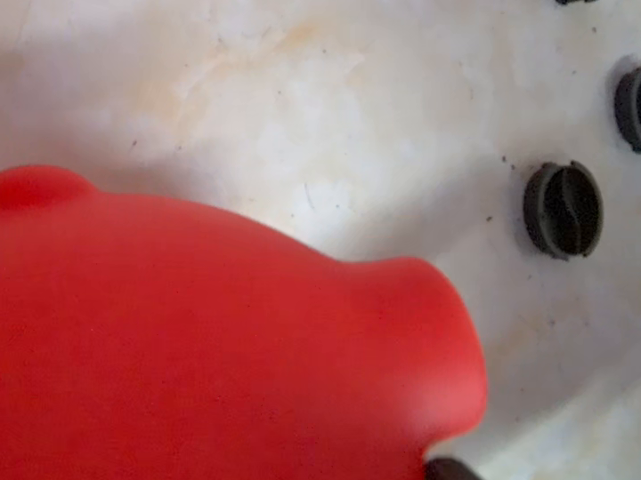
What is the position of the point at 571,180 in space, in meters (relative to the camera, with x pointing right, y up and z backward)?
(0.088, 0.024, -0.272)

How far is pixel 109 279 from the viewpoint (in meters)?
0.083

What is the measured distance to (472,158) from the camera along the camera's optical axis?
0.249 m

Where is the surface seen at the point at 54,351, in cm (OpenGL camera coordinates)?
(-3.4, -1.4, -7.4)

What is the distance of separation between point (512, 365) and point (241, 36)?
154mm

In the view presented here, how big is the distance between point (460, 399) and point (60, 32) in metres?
0.125

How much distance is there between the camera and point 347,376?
0.090 metres

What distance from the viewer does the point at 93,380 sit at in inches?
2.92

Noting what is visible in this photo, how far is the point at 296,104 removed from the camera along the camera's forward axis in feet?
0.659

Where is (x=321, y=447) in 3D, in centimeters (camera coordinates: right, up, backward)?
(-0.1, -2.4, -8.4)

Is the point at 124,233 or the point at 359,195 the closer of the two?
the point at 124,233

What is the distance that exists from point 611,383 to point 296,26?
18.9 centimetres

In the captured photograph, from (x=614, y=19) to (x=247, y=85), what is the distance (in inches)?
7.23

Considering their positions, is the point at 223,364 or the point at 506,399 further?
the point at 506,399

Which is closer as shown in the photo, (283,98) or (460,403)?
(460,403)

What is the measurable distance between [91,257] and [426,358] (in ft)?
0.165

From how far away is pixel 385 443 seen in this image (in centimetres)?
9.1

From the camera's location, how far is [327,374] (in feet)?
0.289

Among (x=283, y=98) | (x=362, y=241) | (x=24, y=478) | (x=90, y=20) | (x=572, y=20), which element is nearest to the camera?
(x=24, y=478)

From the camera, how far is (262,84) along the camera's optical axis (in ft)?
0.631

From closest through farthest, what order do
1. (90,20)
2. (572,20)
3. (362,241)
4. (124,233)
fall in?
(124,233), (90,20), (362,241), (572,20)

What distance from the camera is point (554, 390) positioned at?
276 mm

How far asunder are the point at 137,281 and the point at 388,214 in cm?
15.0
